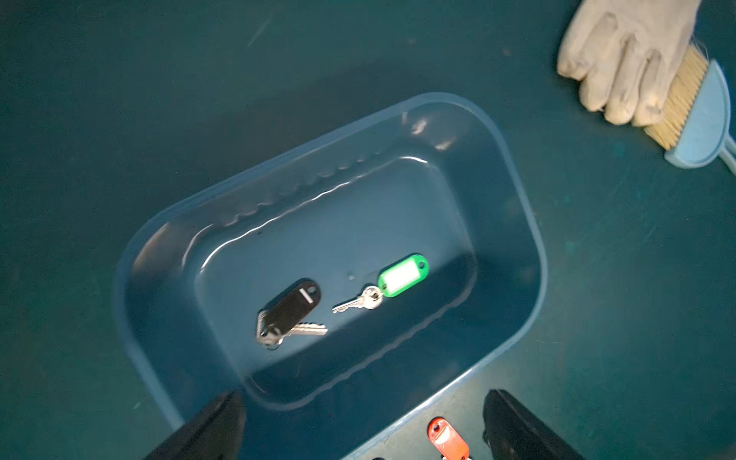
> On a slide of this picture viewed from its reverse side, which way from the green-tagged key near (397, 278) is the black-tagged key near (285, 315), left or right?
Right.
> If the green-tagged key near (397, 278) were pulled directly toward the black-tagged key near (285, 315), would it move to the left or right in the image?
Left.
